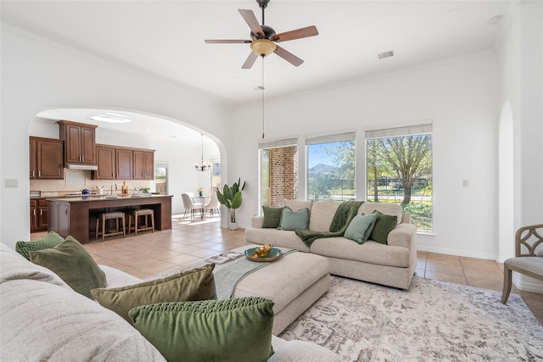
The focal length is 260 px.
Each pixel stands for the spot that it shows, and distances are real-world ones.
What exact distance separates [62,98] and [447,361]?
5.37 m

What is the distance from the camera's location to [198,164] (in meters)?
11.3

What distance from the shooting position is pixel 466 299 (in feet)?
8.63

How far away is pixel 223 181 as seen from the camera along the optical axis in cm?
690

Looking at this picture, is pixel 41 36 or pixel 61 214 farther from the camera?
pixel 61 214

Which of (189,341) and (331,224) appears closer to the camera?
(189,341)

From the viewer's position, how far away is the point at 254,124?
21.6 feet

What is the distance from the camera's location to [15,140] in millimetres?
3379

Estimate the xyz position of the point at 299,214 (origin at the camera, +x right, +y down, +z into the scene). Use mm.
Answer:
(443, 545, 4113)

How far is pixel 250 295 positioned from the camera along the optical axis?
6.27ft

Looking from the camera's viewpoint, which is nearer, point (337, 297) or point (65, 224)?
point (337, 297)

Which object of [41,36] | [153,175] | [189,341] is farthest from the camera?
[153,175]

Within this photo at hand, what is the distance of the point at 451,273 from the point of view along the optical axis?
11.1 feet

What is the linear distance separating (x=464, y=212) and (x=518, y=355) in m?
2.83

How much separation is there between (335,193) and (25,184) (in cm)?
511

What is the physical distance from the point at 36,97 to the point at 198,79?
2.49 meters

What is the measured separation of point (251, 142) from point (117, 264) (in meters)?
3.99

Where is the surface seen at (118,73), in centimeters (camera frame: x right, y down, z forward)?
(-263, -185, 440)

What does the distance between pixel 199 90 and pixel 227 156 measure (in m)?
1.84

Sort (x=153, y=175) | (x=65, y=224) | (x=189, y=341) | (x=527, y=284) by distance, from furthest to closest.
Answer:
(x=153, y=175), (x=65, y=224), (x=527, y=284), (x=189, y=341)

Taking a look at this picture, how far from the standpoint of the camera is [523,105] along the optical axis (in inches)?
113

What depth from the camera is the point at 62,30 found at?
3.41 m

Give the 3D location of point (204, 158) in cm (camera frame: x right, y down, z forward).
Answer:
(-301, -102, 1143)
